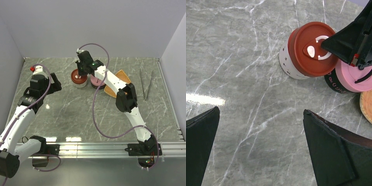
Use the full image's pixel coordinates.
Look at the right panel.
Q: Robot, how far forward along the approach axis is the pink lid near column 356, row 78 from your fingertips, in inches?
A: 7.4 inches
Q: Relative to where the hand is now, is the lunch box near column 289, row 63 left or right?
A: right
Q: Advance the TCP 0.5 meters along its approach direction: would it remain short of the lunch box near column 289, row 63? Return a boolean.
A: false
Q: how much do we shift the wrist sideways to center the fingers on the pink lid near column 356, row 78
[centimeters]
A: 22.4 centimeters right
